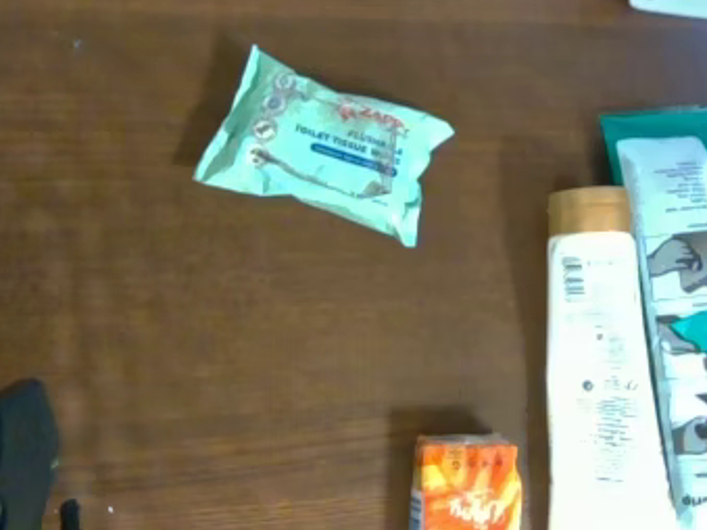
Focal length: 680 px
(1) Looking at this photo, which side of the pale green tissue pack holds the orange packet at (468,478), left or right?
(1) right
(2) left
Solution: 1
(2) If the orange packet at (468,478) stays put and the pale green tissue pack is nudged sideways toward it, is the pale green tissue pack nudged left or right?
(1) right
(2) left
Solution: 1
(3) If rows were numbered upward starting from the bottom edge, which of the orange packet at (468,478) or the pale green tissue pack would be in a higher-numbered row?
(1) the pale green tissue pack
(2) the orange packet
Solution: 1
